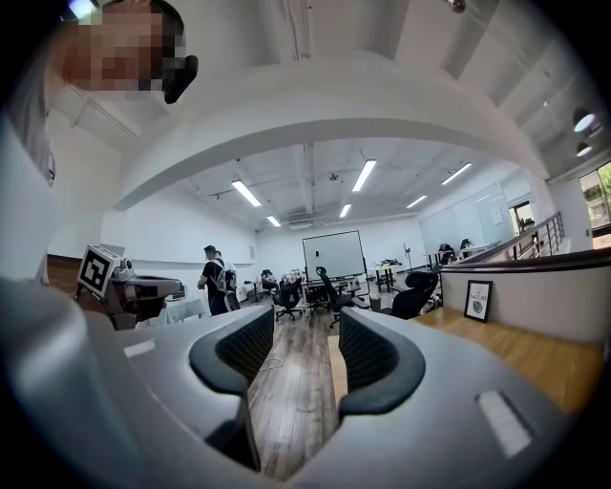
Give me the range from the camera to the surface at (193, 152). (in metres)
Around 0.923 metres

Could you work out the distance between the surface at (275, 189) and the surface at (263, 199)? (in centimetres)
Around 64.4 centimetres

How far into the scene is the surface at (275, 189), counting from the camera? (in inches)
Around 160.3 inches

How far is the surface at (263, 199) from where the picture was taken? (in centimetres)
Around 446.9 centimetres

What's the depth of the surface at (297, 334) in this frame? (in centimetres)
Around 232.9 centimetres

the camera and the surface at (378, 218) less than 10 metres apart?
Yes

